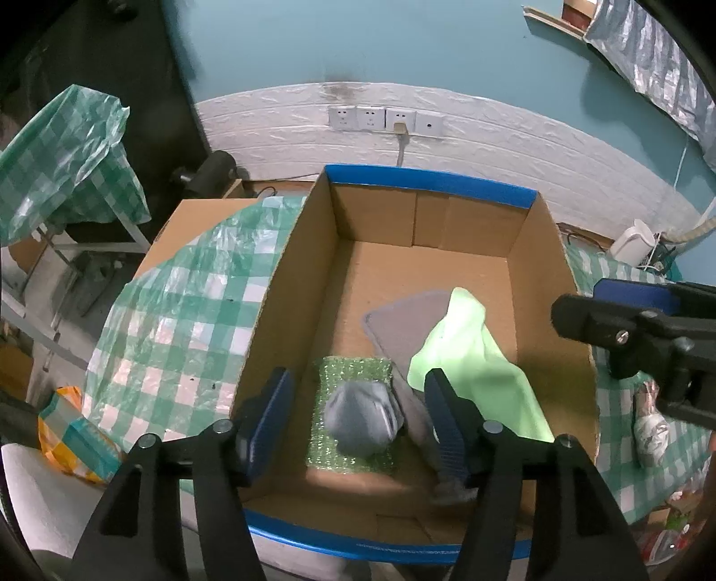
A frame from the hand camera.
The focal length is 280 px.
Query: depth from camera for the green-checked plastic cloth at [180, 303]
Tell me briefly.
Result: Somewhere near 30.8 cm.
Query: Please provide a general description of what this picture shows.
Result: The picture shows black gripper fingers in front of an open cardboard box containing several cloths and a green sparkly pad, with checked plastic coverings on either side and a blue and white wall behind.
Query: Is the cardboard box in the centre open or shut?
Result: Open at the top
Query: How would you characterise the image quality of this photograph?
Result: The image is reasonably clear, with visible wide-angle distortion and dark corners.
